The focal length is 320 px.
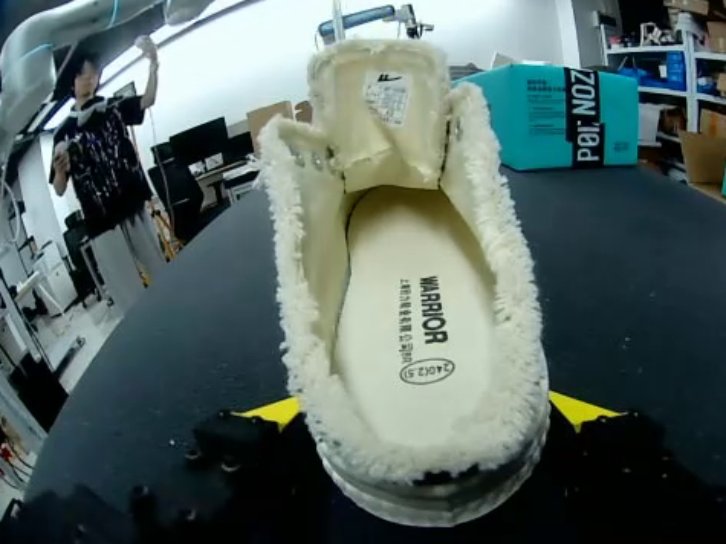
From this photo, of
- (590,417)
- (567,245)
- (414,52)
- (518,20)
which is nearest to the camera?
(590,417)

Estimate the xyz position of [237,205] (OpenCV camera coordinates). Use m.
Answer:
(-0.234, -0.119, 0.552)

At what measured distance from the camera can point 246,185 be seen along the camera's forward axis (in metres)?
1.358

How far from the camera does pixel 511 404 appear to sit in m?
0.059

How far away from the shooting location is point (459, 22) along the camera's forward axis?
2.556 m

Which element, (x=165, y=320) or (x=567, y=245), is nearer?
(x=567, y=245)

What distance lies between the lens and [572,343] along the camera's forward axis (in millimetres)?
116

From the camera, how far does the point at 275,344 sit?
6.63 inches

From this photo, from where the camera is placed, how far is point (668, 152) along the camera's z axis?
5.586 feet

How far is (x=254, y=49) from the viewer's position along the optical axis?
2.733 meters

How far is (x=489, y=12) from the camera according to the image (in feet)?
8.064

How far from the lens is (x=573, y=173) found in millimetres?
346

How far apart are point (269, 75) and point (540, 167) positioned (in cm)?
340.4

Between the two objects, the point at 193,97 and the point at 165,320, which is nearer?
the point at 165,320

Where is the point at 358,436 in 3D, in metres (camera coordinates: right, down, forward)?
(-0.002, 0.035, 0.064)

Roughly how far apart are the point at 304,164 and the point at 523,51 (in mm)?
3844

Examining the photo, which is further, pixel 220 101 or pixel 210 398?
pixel 220 101

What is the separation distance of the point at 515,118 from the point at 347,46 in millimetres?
302

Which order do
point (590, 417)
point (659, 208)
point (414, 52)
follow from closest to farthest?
1. point (590, 417)
2. point (414, 52)
3. point (659, 208)

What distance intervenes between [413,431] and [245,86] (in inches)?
146.17

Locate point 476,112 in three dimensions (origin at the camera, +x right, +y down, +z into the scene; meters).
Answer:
(0.038, -0.058, 0.101)

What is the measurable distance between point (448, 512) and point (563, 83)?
1.486 feet

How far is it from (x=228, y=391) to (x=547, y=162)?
1.416 ft
